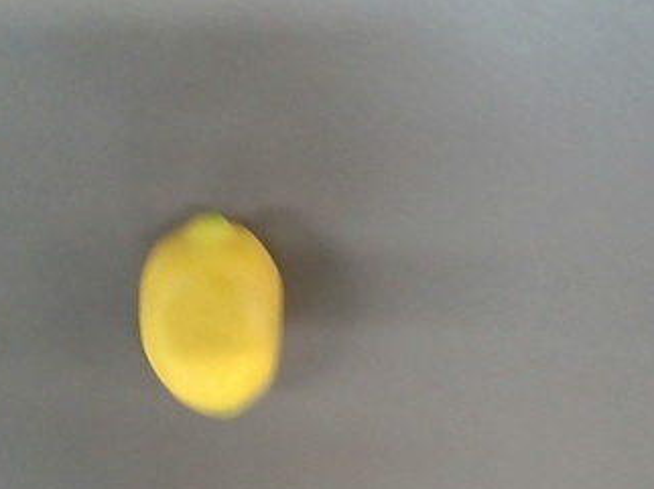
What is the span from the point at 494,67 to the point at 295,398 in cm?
18.6

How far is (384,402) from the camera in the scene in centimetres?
39.1

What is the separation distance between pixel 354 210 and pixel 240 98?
7.1 centimetres

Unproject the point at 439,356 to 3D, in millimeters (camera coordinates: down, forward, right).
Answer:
(55, 382, 56)

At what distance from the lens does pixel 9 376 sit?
40.6cm

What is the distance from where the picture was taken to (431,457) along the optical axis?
0.40 metres

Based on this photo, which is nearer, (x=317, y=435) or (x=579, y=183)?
(x=579, y=183)

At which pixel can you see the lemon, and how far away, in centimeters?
[212,317], 33.9 centimeters

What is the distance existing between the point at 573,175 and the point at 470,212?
0.05m

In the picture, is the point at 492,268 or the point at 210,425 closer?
the point at 492,268

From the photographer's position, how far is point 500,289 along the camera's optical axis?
1.212 feet

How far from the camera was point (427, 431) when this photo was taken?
393 millimetres

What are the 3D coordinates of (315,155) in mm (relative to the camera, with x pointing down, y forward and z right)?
(-40, 361, -4)

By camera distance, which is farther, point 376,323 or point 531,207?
point 376,323

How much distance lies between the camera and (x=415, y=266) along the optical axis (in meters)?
0.37

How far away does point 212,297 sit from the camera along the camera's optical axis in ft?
1.11

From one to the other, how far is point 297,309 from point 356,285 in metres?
0.03

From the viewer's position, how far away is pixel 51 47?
0.36 m
